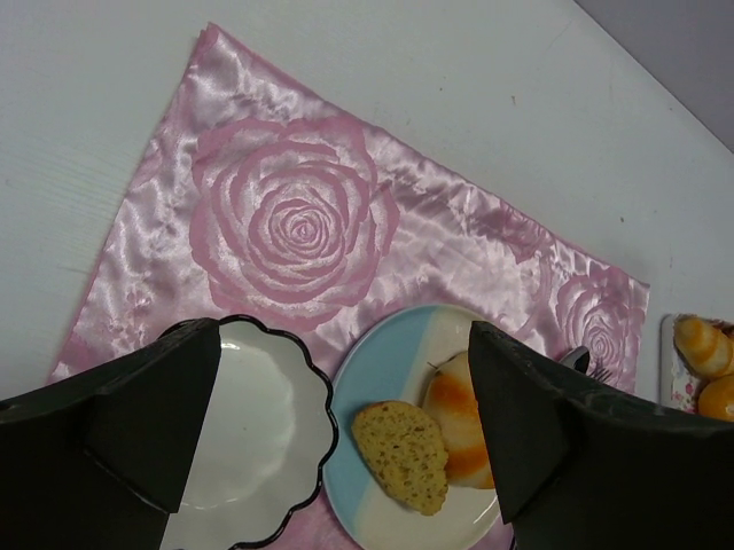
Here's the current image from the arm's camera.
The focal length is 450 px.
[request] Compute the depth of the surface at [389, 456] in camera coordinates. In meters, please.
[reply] 0.326 meters
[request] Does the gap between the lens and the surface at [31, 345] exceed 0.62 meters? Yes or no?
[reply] no
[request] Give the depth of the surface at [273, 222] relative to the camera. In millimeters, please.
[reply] 324 millimeters
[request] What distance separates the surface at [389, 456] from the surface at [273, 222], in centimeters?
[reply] 18.9 centimeters
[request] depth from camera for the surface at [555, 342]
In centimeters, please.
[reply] 45.2 centimeters
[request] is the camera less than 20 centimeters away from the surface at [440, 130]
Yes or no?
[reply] no
